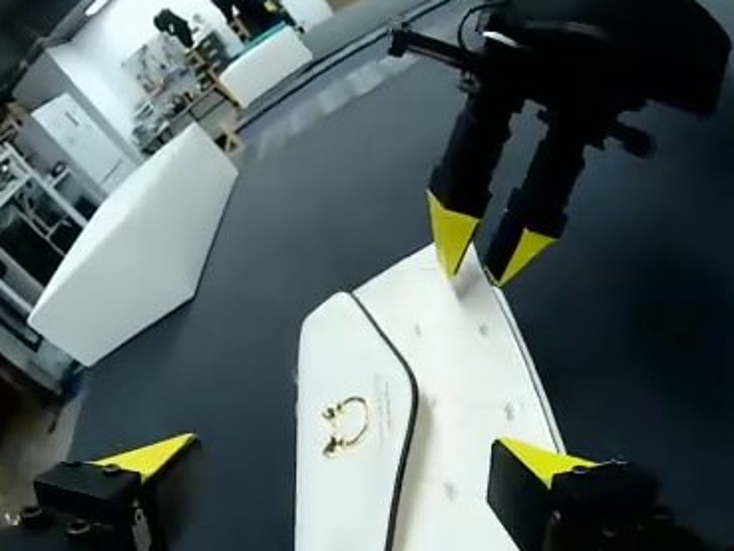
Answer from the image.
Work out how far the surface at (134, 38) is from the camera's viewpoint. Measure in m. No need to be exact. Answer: About 4.32 m.
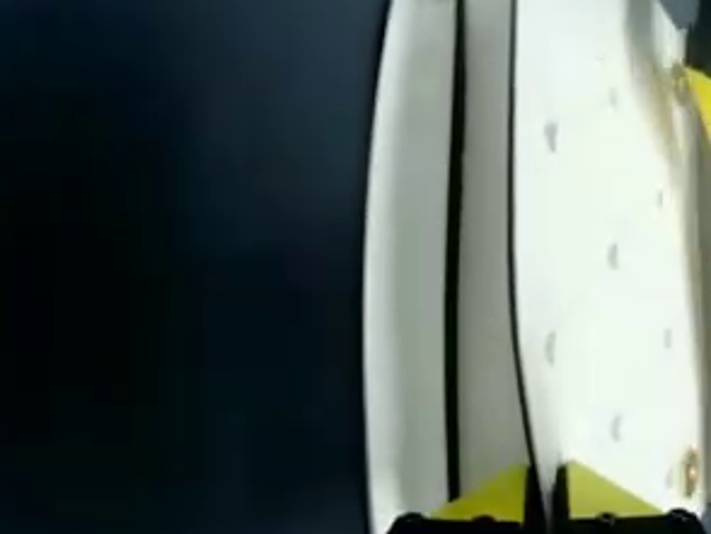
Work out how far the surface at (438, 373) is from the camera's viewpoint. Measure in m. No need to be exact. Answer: About 0.14 m.
